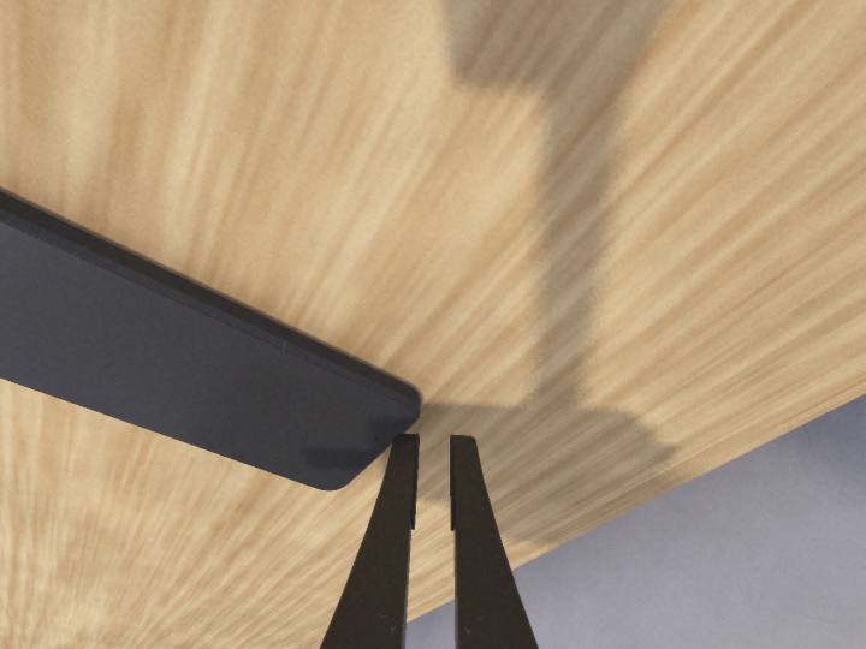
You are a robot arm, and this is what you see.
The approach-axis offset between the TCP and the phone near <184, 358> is 0.3 inches.
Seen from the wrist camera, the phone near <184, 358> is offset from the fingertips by 2.9 inches left.
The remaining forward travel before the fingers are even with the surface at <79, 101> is 0.5 inches.
